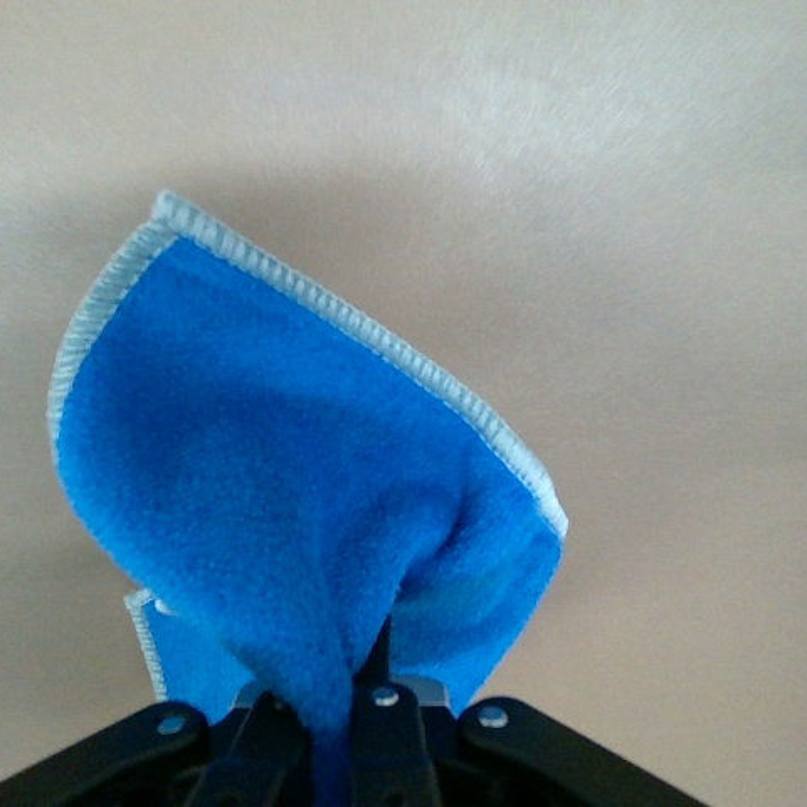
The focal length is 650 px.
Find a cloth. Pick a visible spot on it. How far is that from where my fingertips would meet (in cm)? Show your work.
Where the fingertips would meet: pixel (352, 643), depth ≈ 16.4 cm
Cloth: pixel (301, 486), depth ≈ 12.5 cm
Forward = object depth − fingertip depth = 12.5 − 16.4 = -3.9 cm
Right of the fingertips ≈ -0.7 cm
Down from the fingertips ≈ -4.4 cm
Distance = √(forward² + right² + down²) = √((-3.9)² + (-0.7)² + (-4.4)²) = 5.9 cm
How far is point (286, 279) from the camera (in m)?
0.152
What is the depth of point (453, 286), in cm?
23.8
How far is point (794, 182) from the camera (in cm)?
22.5
